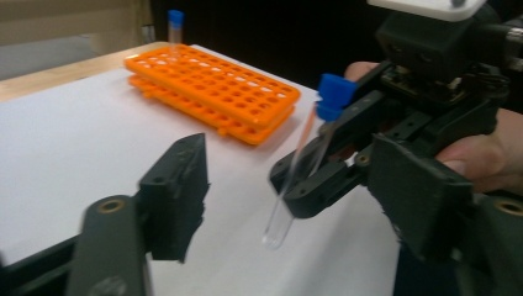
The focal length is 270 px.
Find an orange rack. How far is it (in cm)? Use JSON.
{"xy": [242, 101], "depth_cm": 34.8}
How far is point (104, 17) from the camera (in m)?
1.487
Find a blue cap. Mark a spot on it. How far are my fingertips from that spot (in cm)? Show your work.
Where the fingertips would meet: pixel (285, 152), depth: about 11.2 cm
Blue cap: pixel (337, 89), depth: about 11.8 cm
Forward = object depth - fingertip depth = 11.8 - 11.2 = 0.6 cm
Right of the fingertips: about 2.4 cm
Down from the fingertips: about -2.8 cm
Total distance = sqrt(forward^2 + right^2 + down^2) = sqrt(0.6^2 + 2.4^2 + (-2.8)^2) = 3.7 cm
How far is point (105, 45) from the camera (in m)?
1.879
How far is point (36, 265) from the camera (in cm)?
6.4
